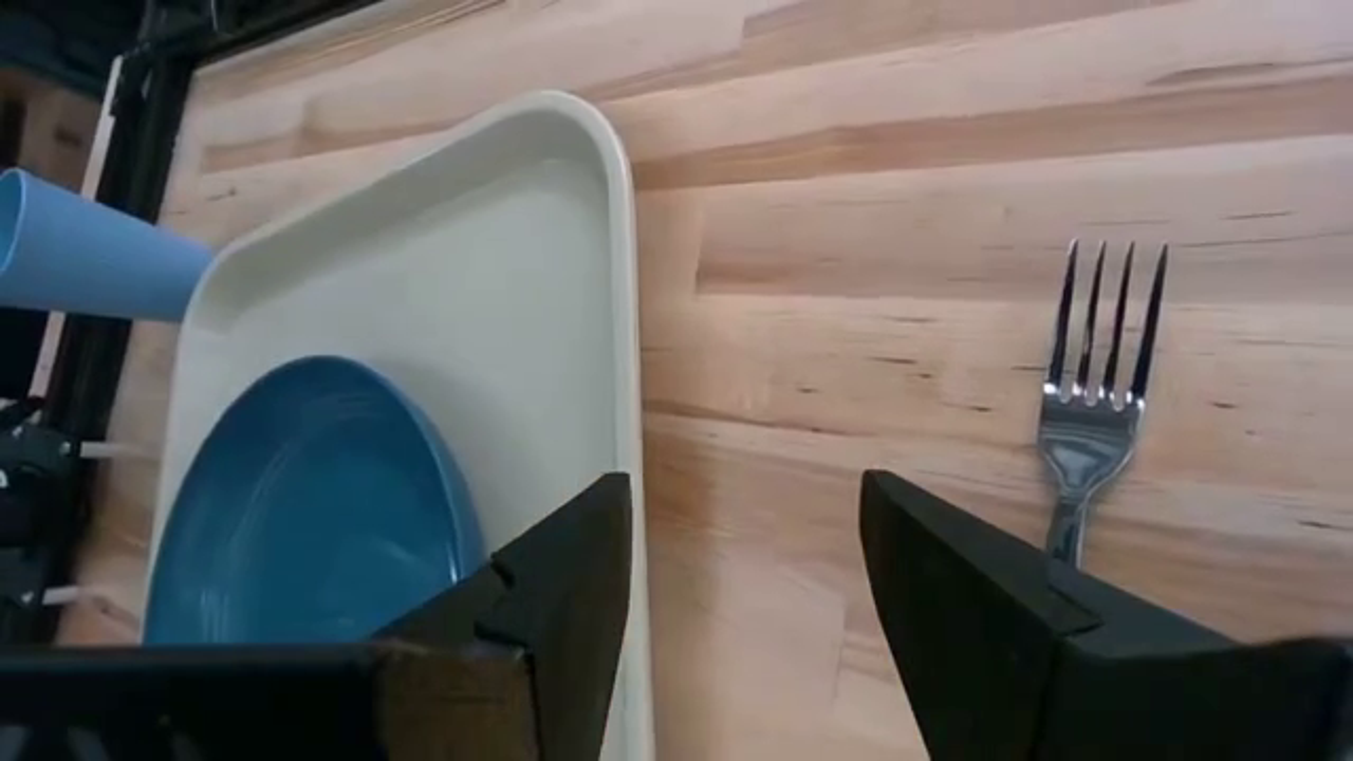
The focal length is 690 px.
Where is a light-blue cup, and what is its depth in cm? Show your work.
Pixel: (62, 242)
Opposite edges: (97, 316), (107, 207)
Span in pixels = sqrt((107 - 97)^2 + (316 - 207)^2) = 109 px
Physical span ≈ 6.8 cm
Depth = focal length * physical span / span in pixels = 690 * 6.8 / 109 = 43.0 cm
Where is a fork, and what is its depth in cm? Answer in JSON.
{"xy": [1089, 438], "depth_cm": 18.6}
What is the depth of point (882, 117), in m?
0.236
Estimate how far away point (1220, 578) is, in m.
0.167
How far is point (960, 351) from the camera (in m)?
0.208
